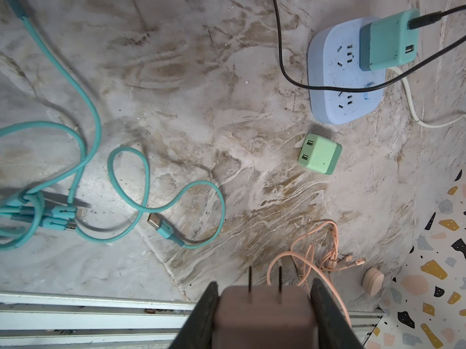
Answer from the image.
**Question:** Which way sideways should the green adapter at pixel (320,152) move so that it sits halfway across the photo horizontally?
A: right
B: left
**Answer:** B

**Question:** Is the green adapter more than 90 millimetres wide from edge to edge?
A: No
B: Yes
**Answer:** A

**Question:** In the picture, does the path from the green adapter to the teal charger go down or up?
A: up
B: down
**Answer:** A

